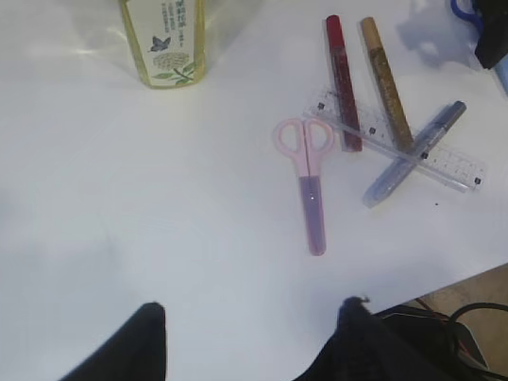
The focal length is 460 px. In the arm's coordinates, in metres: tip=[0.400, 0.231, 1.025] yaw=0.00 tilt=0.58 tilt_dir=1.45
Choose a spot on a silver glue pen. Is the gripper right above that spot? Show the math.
Silver glue pen: pixel (436, 129)
Where the gripper would land: (222, 316)
Offset right in the picture ≈ 0.187 m
Offset up in the picture ≈ 0.163 m
Picture right, in the arm's axes = (cos(yaw), sin(yaw)) = (cos(0.00), sin(0.00)) = (1.000, 0.000)
Picture up, in the arm's axes = (-sin(yaw), cos(yaw)) = (0.000, 1.000)
Move = offset right × picture right + offset up × picture up = 0.187 × (1.000, 0.000) + 0.163 × (0.000, 1.000) = (0.187, 0.163) m
New position = tip + move = (0.400, 0.231) + (0.187, 0.163) = (0.587, 0.394) m
Length of the move = √(0.187² + 0.163²) = 0.248 m
Lined up (within 0.02 m)? 0.248 ≥ 0.02, so no
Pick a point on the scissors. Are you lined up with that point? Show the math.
Scissors: pixel (306, 156)
Where the gripper would land: (222, 316)
Offset right in the picture ≈ 0.072 m
Offset up in the picture ≈ 0.138 m
Picture right, in the arm's axes = (cos(yaw), sin(yaw)) = (cos(0.00), sin(0.00)) = (1.000, 0.000)
Picture up, in the arm's axes = (-sin(yaw), cos(yaw)) = (0.000, 1.000)
Move = offset right × picture right + offset up × picture up = 0.072 × (1.000, 0.000) + 0.138 × (0.000, 1.000) = (0.072, 0.138) m
New position = tip + move = (0.400, 0.231) + (0.072, 0.138) = (0.472, 0.369) m
Length of the move = √(0.072² + 0.138²) = 0.156 m
Lined up (within 0.02 m)? 0.156 ≥ 0.02, so no
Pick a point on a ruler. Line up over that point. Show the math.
Ruler: pixel (451, 167)
Where the gripper would land: (222, 316)
Offset right in the picture ≈ 0.200 m
Offset up in the picture ≈ 0.130 m
Picture right, in the arm's axes = (cos(yaw), sin(yaw)) = (cos(0.00), sin(0.00)) = (1.000, 0.000)
Picture up, in the arm's axes = (-sin(yaw), cos(yaw)) = (0.000, 1.000)
Move = offset right × picture right + offset up × picture up = 0.200 × (1.000, 0.000) + 0.130 × (0.000, 1.000) = (0.200, 0.130) m
New position = tip + move = (0.400, 0.231) + (0.200, 0.130) = (0.600, 0.361) m
Length of the move = √(0.200² + 0.130²) = 0.239 m
Lined up to begin with (within 0.02 m)? 0.239 ≥ 0.02, so no
